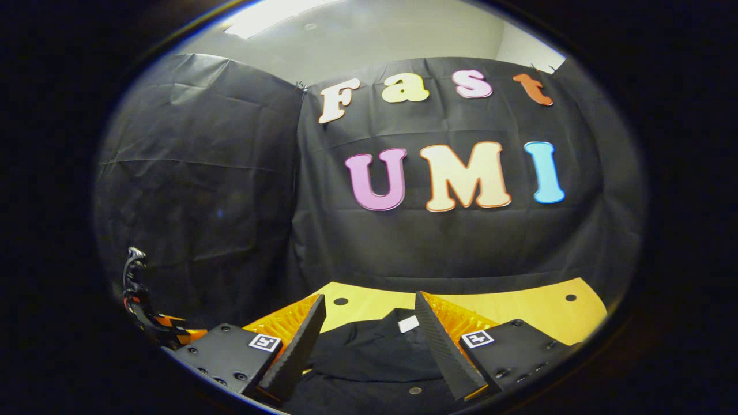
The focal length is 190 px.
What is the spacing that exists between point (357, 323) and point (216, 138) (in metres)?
1.01

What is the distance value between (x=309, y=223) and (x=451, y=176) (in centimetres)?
75.3

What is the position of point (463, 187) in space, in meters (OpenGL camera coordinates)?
(0.396, 0.176, -0.674)

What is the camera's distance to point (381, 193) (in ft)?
2.75

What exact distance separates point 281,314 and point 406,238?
75.0cm

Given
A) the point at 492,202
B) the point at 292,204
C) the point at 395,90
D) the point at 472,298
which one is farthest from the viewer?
the point at 292,204

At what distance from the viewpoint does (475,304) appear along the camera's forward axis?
0.47m

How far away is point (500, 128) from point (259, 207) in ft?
3.89

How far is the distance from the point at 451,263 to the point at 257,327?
80.1cm

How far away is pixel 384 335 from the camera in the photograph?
403 millimetres

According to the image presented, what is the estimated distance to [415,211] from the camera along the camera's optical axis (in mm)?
780

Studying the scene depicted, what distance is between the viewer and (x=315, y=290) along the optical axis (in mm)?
1056

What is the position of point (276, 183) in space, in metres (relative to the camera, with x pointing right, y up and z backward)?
(-0.462, 0.252, -0.899)

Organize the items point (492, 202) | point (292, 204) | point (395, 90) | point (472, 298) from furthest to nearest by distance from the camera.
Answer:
point (292, 204), point (395, 90), point (492, 202), point (472, 298)

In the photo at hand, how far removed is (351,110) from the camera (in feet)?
2.72

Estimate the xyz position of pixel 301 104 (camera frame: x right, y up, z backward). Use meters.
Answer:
(-0.411, 0.896, -0.945)

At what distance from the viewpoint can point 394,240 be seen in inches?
32.97

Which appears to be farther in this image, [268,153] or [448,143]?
[268,153]

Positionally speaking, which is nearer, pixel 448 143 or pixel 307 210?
pixel 448 143

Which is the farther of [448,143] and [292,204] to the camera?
[292,204]

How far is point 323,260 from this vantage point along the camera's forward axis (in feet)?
3.36

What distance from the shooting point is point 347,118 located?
2.787 feet

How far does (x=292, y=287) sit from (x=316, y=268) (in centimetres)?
19.8
